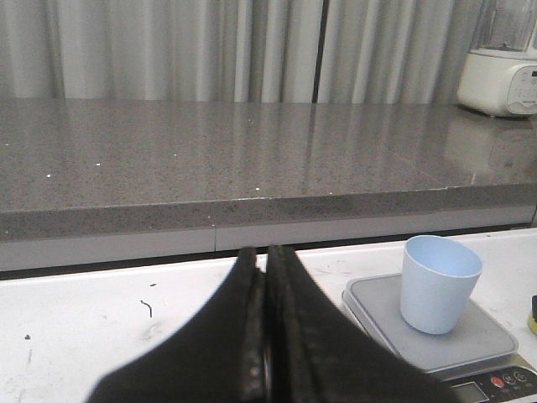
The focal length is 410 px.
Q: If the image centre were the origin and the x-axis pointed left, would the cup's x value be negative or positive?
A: negative
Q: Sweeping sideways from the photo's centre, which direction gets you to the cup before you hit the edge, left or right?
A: right
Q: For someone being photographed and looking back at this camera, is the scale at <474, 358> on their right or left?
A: left
